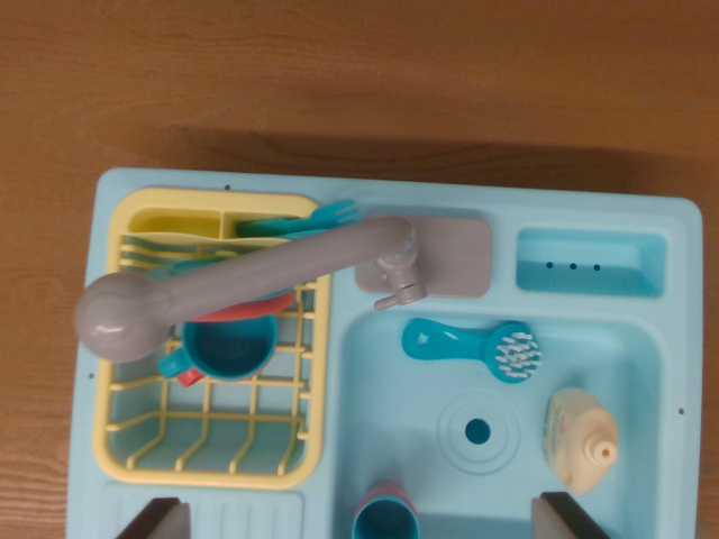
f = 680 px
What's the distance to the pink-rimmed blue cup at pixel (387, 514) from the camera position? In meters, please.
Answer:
~0.467 m
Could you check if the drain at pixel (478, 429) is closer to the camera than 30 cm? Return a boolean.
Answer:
false
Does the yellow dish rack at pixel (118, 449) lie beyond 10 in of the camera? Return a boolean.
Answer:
true
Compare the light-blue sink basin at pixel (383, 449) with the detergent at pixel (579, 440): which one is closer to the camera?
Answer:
the detergent
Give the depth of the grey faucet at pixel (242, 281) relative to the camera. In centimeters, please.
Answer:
~25.8 cm
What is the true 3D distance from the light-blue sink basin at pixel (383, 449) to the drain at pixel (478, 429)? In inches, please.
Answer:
~2.7 in
